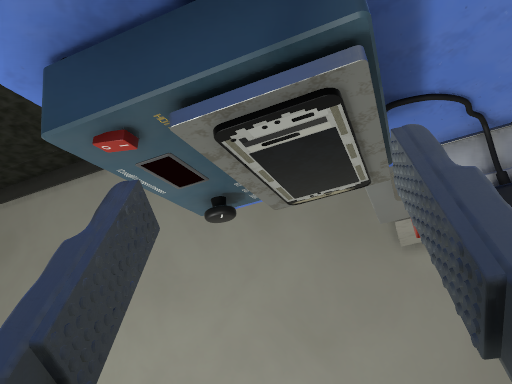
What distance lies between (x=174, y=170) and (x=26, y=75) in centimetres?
11.8

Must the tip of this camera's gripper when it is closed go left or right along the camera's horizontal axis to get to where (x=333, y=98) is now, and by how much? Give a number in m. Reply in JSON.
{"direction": "right", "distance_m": 0.037}

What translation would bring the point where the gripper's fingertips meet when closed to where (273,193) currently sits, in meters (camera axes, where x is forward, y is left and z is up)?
(0.206, -0.011, -0.006)

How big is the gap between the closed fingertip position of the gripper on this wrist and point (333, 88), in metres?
0.09

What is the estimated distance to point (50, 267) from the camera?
107 mm

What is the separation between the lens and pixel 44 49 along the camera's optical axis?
262 mm

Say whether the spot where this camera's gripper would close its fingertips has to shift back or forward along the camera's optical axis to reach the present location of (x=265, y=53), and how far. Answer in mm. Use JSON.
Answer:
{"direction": "forward", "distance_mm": 63}

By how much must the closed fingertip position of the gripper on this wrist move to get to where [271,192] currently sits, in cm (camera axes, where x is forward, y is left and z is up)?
(20.3, -0.9, -0.5)

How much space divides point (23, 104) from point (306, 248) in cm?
115.2

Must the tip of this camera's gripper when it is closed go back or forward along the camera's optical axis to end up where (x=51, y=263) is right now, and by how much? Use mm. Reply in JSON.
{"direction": "back", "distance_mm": 38}

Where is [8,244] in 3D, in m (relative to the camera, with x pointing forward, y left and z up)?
(2.006, 1.194, -0.253)

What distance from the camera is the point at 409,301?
1.31 meters

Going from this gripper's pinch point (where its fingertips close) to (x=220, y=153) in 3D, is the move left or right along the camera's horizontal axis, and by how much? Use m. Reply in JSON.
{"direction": "left", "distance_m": 0.026}

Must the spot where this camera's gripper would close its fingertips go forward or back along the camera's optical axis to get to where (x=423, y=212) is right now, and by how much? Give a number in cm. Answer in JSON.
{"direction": "back", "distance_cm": 3.9}

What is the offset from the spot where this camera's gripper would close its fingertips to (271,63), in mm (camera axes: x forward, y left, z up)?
(71, -5, 62)

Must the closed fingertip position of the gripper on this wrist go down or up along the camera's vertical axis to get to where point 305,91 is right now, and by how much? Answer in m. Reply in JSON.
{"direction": "up", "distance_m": 0.047}

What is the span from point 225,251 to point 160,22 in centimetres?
139.0

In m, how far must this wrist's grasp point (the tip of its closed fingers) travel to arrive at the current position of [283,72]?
0.09

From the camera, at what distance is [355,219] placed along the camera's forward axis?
1.45 m

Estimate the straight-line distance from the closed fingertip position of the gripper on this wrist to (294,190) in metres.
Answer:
0.20
